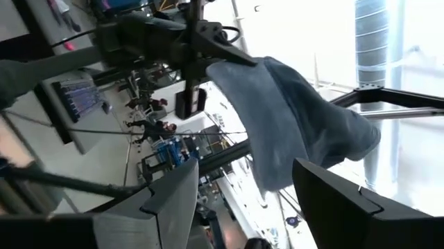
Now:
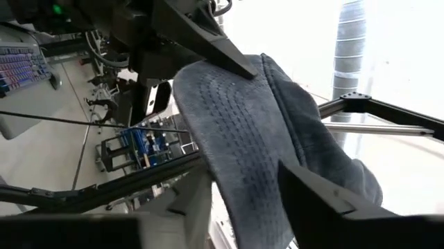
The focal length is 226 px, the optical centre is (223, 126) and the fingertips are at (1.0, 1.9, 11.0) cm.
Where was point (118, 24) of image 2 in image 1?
[172, 51]
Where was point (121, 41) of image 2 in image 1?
[175, 61]
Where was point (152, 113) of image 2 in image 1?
[196, 110]
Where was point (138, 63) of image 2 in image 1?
[185, 74]
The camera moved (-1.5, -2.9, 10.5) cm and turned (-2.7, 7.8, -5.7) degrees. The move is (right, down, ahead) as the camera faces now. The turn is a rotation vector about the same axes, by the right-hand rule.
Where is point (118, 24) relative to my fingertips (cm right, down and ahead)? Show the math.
Match in image 1: (172, 51)
Lens distortion: small
With the camera's turn undone = (172, 51) rotated by (2.7, -7.8, 5.7) degrees = (146, 29)
Disparity in x = 146 - 118 = 28 px
Pixels from centre = 146 - 223 = -77 px
Depth = (focal length * move right - pixels from centre * move ahead) / disparity = (226 * (-1.5) - (-77) * 10.5) / 28 = (-339 - (-808.5)) / 28 = 469.5 / 28 = 16.8 cm
Right of the camera ~ -7.9 cm
Down from the camera ~ -7.7 cm
From the fingertips = (right, down, depth) - fingertips = (-7.9, -7.7, 16.8) - (1.0, 1.9, 11.0) = (-8.9, -9.6, 5.8) cm
Between the fingers? no
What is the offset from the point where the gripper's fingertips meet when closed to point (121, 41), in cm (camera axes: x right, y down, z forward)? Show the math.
Match in image 1: (175, 61)
Lens distortion: small
With the camera's turn undone = (175, 61) rotated by (2.7, -7.8, 5.7) degrees = (148, 40)
Disparity in x = 148 - 121 = 27 px
Pixels from centre = 148 - 223 = -75 px
Depth = (focal length * move right - pixels from centre * move ahead) / disparity = (226 * (-1.5) - (-75) * 10.5) / 27 = (-339 - (-787.5)) / 27 = 448.5 / 27 = 16.6 cm
Right of the camera = (x - centre x) * depth / focal length = (121 - 223) * 16.6 / 226 = -7.5 cm
Down from the camera = (y - centre y) * depth / focal length = (41 - 126) * 16.6 / 226 = -6.2 cm
From the fingertips = (right, down, depth) - fingertips = (-7.5, -6.2, 16.6) - (1.0, 1.9, 11.0) = (-8.5, -8.1, 5.6) cm
Between the fingers? no
